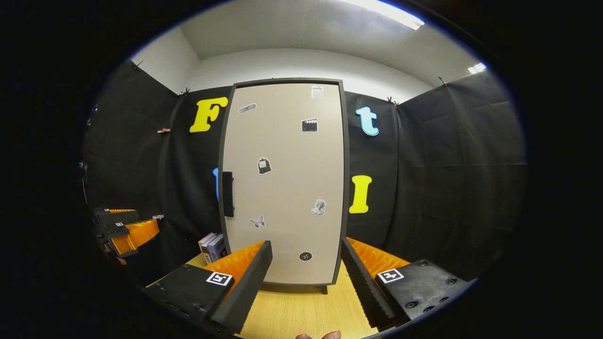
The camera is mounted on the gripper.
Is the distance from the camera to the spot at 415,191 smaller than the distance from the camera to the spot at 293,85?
No

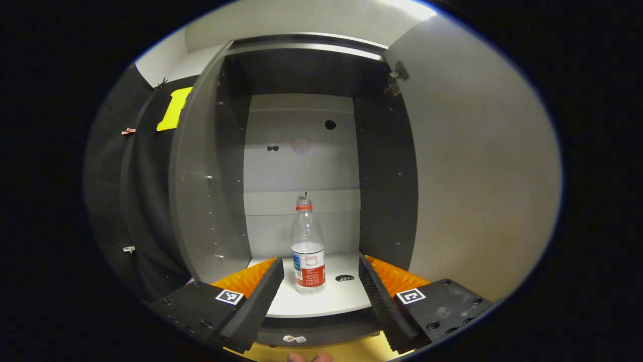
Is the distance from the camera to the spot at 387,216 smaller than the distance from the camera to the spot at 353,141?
Yes

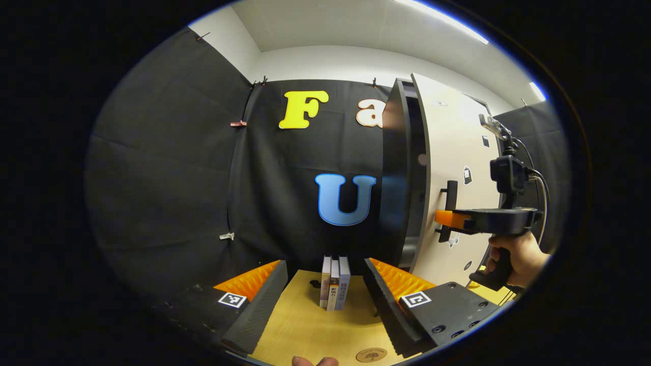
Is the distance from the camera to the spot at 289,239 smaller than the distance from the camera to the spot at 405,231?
No

